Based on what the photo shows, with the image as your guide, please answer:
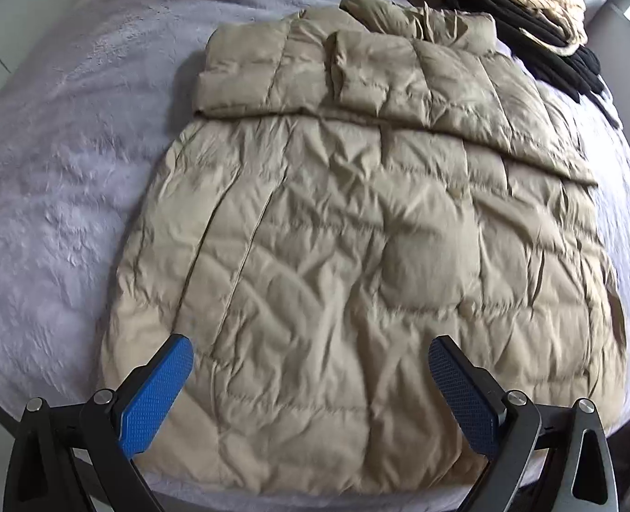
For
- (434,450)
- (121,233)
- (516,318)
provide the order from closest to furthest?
(434,450) → (516,318) → (121,233)

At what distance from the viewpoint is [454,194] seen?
21.9 cm

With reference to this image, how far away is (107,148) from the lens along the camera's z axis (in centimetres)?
24.8

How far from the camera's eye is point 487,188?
228mm

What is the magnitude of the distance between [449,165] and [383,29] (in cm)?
22.4

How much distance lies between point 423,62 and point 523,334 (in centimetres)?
28.4

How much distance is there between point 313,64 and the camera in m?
0.256

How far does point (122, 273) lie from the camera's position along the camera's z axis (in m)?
0.190

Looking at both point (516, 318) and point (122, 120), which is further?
point (122, 120)

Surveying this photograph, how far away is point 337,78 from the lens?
23.9cm

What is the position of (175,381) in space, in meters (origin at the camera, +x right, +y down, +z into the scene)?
(-0.050, 0.046, 0.087)

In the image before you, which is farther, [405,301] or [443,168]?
[443,168]

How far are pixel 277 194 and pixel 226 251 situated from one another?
0.193 feet

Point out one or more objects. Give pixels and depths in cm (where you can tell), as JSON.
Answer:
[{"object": "beige quilted puffer jacket", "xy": [353, 241], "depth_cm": 20.2}, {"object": "lavender bed cover", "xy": [54, 170]}]

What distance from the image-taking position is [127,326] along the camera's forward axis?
167 millimetres

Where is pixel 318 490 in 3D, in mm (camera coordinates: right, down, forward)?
(4, 152, 137)

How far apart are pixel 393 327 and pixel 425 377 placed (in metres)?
0.042

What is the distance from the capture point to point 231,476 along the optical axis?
5.34 inches
